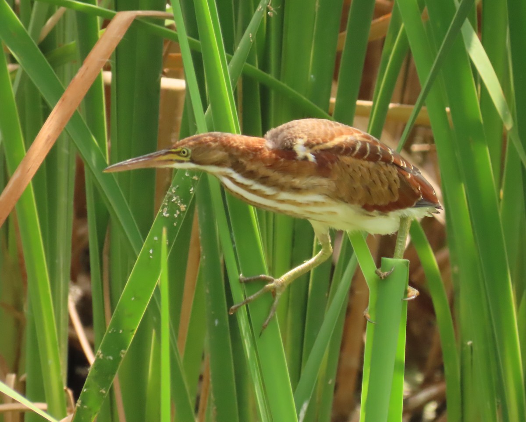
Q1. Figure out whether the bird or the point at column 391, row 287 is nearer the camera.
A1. the point at column 391, row 287

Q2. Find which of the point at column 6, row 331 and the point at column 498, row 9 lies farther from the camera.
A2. the point at column 6, row 331

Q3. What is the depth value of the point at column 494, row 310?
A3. 58 cm

